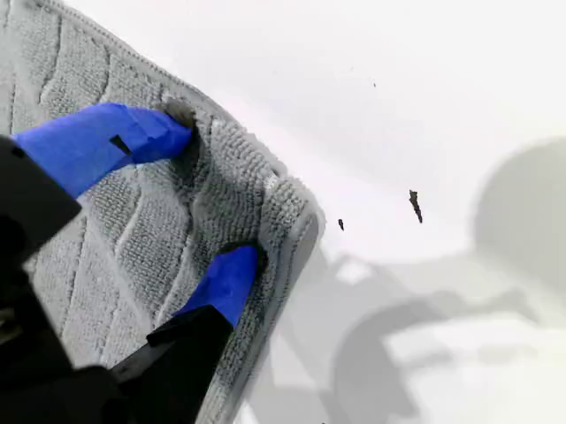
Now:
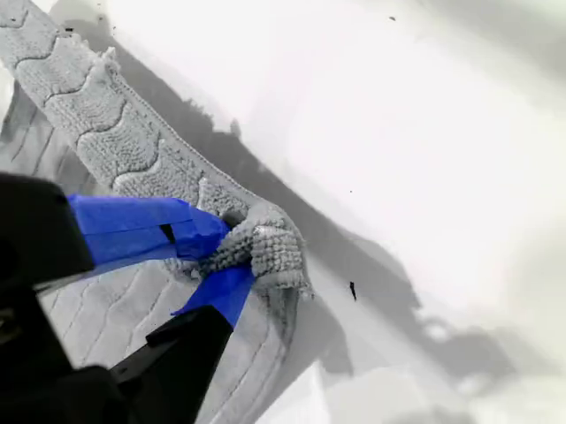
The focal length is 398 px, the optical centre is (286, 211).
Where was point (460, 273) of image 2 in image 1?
out of view
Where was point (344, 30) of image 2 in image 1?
out of view
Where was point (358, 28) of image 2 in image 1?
out of view
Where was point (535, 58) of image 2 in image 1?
out of view
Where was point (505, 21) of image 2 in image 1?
out of view
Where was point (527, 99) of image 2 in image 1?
out of view
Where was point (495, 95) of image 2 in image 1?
out of view
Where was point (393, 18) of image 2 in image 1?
out of view
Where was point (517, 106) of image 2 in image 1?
out of view
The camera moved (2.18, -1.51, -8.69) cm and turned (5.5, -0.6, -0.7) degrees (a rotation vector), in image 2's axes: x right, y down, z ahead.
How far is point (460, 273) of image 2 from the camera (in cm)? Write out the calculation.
Same point in image 1: out of view, so can't triangulate
Depth by eye ≈ 15.2 cm
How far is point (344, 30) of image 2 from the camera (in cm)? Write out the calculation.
Same point in image 1: out of view, so can't triangulate
Depth by eye ≈ 16.6 cm
